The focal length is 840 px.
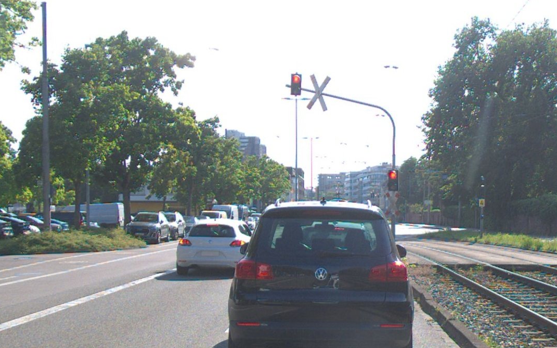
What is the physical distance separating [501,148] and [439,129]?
854cm

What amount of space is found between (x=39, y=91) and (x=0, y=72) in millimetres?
15621

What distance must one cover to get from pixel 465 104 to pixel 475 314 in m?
60.1

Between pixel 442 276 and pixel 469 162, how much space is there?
50422 millimetres

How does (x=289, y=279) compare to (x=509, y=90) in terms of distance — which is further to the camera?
(x=509, y=90)

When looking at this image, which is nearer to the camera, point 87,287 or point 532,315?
point 532,315

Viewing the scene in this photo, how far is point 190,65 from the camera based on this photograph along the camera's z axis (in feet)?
175

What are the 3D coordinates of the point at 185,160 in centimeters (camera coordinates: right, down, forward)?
(-699, -94, 6476)

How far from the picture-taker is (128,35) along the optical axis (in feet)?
169

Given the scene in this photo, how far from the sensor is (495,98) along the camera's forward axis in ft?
230

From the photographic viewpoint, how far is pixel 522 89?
69.5 meters

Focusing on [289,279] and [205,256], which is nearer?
[289,279]

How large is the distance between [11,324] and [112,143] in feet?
125

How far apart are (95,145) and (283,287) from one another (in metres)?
36.1

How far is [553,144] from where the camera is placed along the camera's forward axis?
65360 millimetres

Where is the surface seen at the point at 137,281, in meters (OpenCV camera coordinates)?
(-3.16, 2.32, 19.21)

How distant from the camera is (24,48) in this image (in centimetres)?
2670

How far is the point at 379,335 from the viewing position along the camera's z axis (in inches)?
295

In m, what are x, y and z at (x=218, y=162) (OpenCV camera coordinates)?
(-5.22, -0.99, 75.05)

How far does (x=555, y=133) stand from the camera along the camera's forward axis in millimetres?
65515

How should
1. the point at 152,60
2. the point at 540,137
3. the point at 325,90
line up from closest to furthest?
the point at 325,90 < the point at 152,60 < the point at 540,137

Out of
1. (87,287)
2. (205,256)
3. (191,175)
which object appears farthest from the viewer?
(191,175)

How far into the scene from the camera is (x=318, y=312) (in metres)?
7.54
